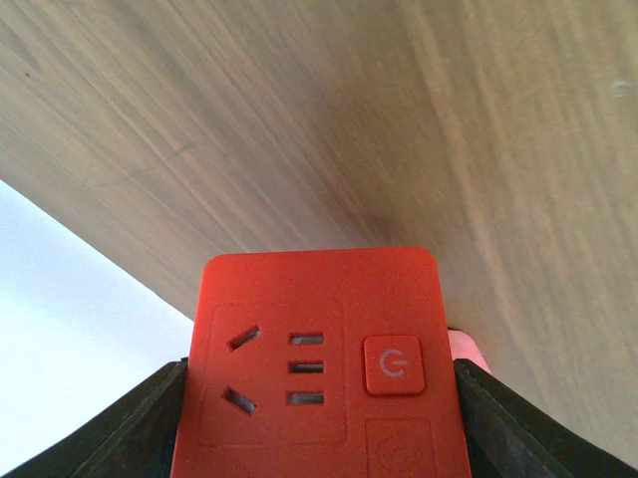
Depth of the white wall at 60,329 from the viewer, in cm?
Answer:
It's 25.0 cm away.
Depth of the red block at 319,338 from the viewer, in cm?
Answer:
It's 8.8 cm away.
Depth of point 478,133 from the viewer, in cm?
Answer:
It's 8.8 cm away.
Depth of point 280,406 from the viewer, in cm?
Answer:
It's 8.0 cm away.
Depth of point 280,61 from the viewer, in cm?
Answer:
It's 9.3 cm away.
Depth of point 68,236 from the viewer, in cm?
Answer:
It's 25.6 cm away.
